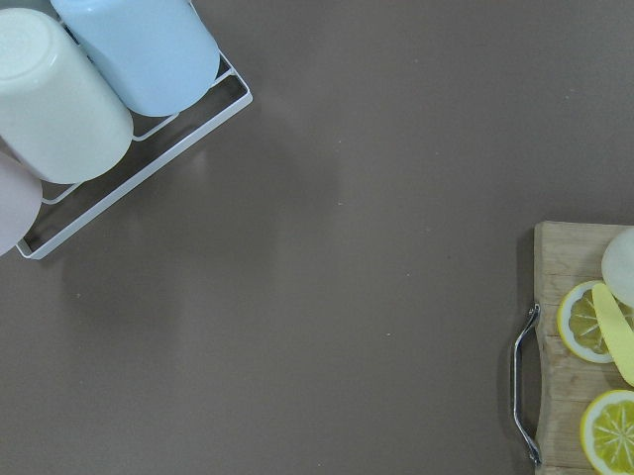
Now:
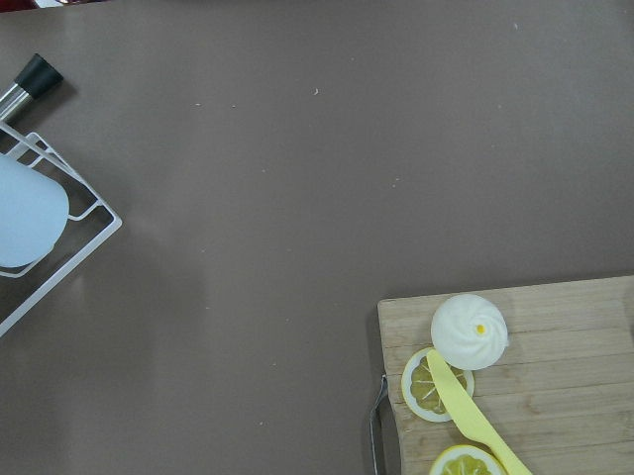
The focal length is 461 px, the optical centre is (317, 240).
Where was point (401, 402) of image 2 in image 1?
[555, 335]
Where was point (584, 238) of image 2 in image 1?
out of view
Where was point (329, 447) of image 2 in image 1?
[460, 372]
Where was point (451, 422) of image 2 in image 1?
[611, 364]
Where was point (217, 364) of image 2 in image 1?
[345, 266]
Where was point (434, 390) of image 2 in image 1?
[596, 327]
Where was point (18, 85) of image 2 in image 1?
out of view
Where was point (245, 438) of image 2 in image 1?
[368, 348]
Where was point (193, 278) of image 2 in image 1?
[327, 170]
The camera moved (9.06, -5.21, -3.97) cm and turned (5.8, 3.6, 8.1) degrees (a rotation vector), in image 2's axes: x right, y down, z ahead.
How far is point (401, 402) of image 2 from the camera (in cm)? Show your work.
Same point in image 1: (555, 335)
Lens distortion: small
With the camera's turn undone = (555, 335) rotated by (-5.8, -3.6, -8.1) degrees = (538, 348)
Disparity in x = 538 - 401 = 137 px
Pixels from centre = 538 - 317 = 221 px
Depth = (focal length * move right - pixels from centre * move ahead) / disparity = (461 * 9.06 - 221 * (-3.97)) / 137 = (4176.66 - (-877.37)) / 137 = 5054.03 / 137 = 36.9 cm
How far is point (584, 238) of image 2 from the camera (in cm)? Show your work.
Same point in image 1: out of view, so can't triangulate
Depth by eye ~ 41.3 cm
